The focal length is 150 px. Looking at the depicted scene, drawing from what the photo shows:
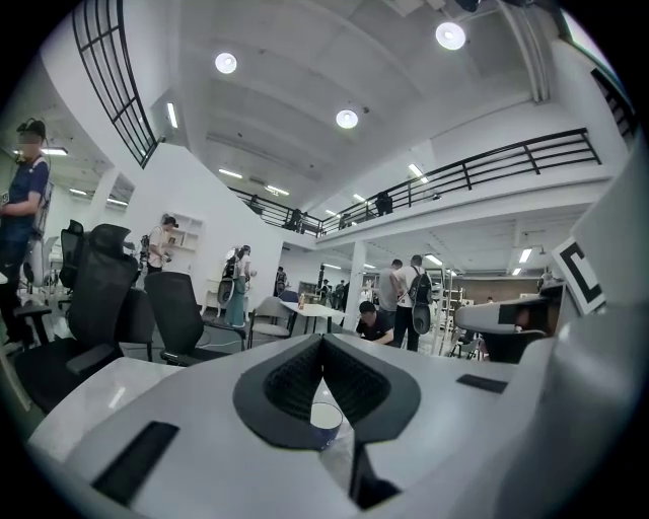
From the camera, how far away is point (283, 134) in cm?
450.0

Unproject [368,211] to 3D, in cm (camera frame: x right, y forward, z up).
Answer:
(129.9, 404.0, 137.6)

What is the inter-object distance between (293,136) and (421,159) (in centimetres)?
449.5

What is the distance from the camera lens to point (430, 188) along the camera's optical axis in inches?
106.88

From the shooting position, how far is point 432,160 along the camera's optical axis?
3926 mm

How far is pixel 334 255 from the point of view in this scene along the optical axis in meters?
6.250

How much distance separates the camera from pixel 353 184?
19.217 feet

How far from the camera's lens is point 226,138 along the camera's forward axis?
4560 millimetres

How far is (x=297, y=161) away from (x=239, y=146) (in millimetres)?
2510

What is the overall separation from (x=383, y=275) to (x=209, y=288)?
3397 millimetres

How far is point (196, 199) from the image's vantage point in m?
2.621

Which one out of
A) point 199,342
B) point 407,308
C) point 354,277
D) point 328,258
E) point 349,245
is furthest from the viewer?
point 328,258

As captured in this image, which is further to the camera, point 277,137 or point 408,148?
point 277,137

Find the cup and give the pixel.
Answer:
(326, 418)

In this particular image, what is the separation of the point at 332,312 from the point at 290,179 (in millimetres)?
6933

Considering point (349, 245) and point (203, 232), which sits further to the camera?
point (349, 245)

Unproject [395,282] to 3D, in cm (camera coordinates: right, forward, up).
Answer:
(110.3, 213.5, -32.2)

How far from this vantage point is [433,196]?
101.55 inches
